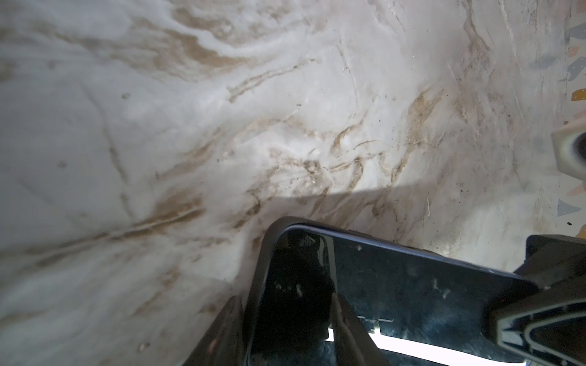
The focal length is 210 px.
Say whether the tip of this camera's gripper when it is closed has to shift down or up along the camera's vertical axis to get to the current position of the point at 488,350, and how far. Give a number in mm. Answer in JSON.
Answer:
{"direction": "down", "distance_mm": 30}

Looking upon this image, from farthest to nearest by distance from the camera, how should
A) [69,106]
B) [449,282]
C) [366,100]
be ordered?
[366,100] > [449,282] > [69,106]

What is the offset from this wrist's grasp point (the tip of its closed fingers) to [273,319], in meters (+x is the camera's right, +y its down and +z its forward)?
(-0.006, 0.002, -0.001)

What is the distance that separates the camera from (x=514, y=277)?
0.111 metres

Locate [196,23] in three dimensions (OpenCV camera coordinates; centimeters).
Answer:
(-3.7, -6.4, 8.3)

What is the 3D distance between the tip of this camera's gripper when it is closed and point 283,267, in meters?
0.019

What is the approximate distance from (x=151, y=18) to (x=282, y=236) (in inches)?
3.68

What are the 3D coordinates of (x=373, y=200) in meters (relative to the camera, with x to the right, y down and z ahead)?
(0.058, 0.005, 0.142)

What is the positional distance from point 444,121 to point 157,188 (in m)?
0.221

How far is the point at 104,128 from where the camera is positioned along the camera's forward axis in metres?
0.071

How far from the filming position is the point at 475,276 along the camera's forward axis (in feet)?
0.357

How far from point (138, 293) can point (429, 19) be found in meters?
0.249

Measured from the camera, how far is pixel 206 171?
0.088m

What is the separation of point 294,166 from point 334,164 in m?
0.028

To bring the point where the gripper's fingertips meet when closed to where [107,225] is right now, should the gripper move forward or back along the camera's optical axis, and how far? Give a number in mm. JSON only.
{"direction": "back", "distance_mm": 21}

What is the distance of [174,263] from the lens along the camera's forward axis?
84 mm

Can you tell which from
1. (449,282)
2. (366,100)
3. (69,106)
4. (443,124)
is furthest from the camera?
(443,124)

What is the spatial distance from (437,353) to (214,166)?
146 mm

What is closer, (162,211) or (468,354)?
(162,211)

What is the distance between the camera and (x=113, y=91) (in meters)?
0.072

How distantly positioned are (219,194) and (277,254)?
0.118 ft

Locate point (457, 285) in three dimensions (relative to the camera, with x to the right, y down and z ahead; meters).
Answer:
(0.088, 0.046, 0.108)

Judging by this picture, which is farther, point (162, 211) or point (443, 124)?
point (443, 124)

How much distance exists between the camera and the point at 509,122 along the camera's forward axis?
0.839ft

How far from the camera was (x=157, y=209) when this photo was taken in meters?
0.081

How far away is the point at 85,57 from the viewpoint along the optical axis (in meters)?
0.068

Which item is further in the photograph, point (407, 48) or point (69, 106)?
point (407, 48)
